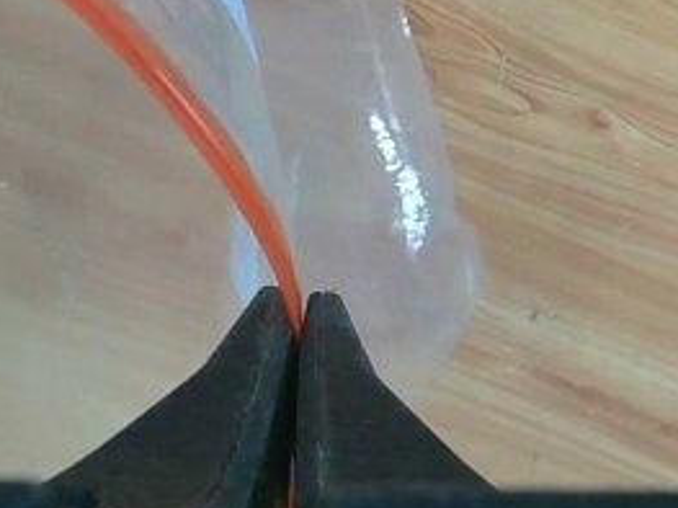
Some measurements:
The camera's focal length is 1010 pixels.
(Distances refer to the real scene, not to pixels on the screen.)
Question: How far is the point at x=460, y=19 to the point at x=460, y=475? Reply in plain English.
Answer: It's about 35 centimetres.

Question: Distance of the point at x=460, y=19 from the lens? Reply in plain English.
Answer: The depth is 41 centimetres.

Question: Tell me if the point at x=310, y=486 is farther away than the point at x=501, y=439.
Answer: no

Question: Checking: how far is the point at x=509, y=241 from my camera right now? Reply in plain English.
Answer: It's about 40 centimetres away.

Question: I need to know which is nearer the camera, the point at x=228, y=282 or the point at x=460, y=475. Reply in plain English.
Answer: Closer: the point at x=460, y=475

